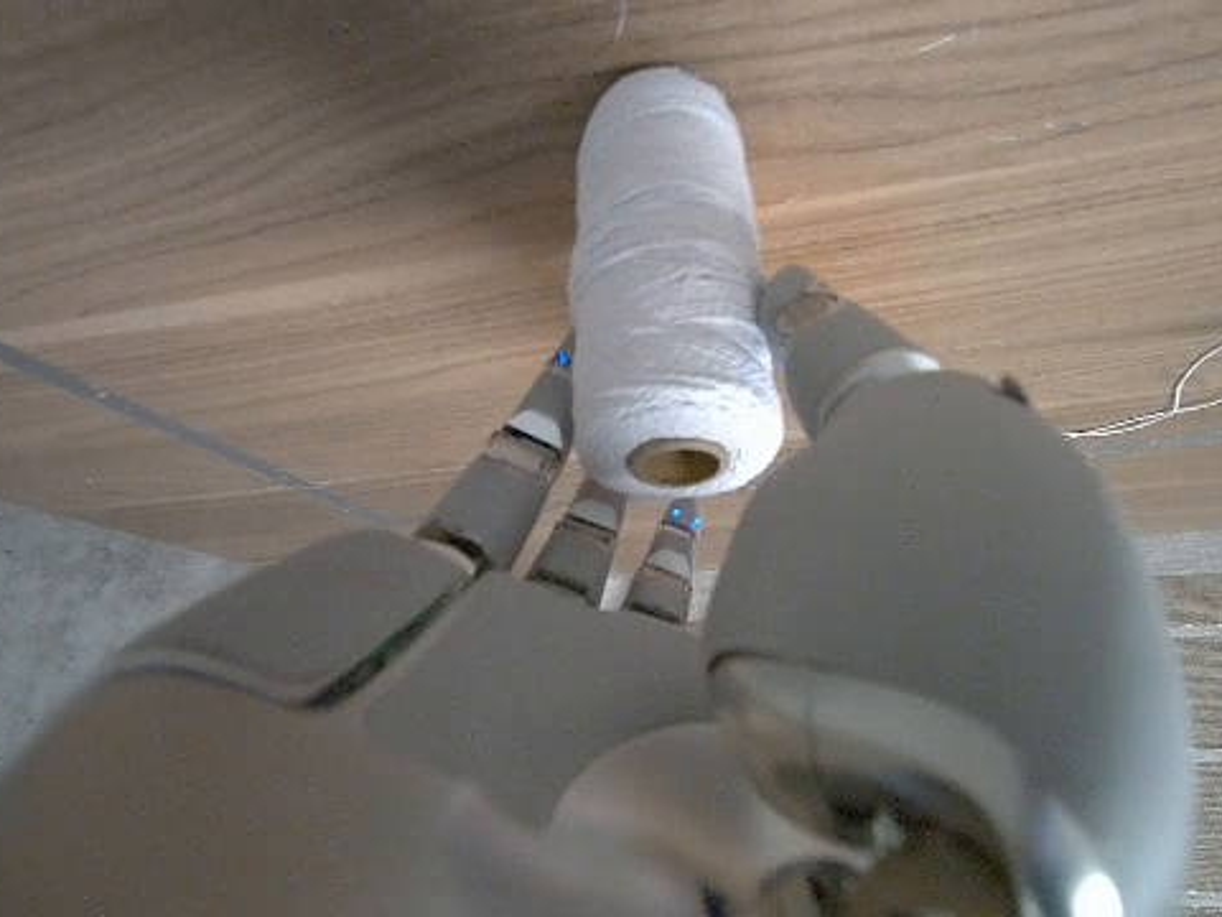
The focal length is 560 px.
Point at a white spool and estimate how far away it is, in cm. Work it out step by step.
Pixel: (663, 174)
Edges: (654, 69), (683, 496)
Span in pixels = √((683 - 654)² + (496 - 69)²) = 428 px
Physical span ≈ 10.6 cm
Distance from the camera = focal length · physical span / span in pixels = 560 · 10.6 / 428 = 13.9 cm
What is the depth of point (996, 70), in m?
0.163
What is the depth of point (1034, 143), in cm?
18.4
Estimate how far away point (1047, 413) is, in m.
0.354
